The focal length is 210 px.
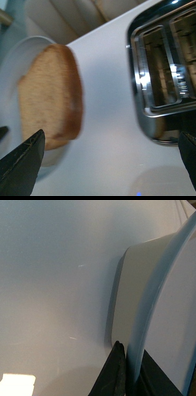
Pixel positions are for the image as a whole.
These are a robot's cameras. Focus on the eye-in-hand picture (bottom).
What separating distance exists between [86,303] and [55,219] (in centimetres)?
16.8

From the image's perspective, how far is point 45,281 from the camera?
0.38 m

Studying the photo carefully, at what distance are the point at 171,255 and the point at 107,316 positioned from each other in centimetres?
36.8

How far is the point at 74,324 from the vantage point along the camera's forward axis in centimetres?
40.4

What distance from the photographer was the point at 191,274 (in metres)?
0.12

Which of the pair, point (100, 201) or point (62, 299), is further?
point (100, 201)

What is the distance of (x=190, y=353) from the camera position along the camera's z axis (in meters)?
0.13

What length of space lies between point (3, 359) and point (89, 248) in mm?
255

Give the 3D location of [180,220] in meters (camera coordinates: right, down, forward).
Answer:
(0.243, -0.227, 0.609)

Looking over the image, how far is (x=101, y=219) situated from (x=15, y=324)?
0.894ft

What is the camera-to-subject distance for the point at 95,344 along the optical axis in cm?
42.7

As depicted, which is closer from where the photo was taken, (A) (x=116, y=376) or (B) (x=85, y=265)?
(A) (x=116, y=376)

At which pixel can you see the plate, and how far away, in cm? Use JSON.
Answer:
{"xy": [171, 305], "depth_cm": 11.5}

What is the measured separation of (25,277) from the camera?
0.36 metres

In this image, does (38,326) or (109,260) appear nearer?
(38,326)

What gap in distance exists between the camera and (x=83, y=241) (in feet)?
1.39

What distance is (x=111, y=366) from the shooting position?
0.260ft

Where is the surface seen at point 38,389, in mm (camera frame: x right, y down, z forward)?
(-102, 156, 361)
